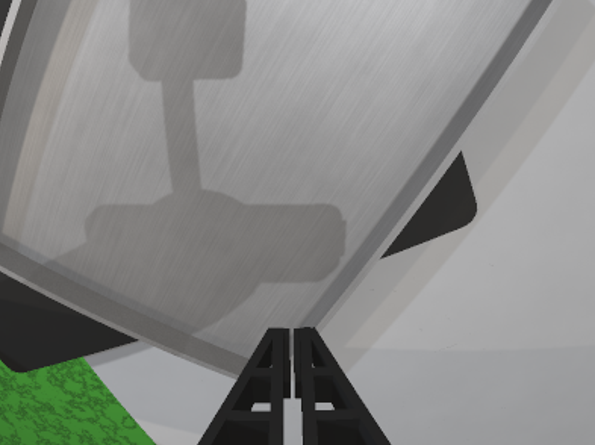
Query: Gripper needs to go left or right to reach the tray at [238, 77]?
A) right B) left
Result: B
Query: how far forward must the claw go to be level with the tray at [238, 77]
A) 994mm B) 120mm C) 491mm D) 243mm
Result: B
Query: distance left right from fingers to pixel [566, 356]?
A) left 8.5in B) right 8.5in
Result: B
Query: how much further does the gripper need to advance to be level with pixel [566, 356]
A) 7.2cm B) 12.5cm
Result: B
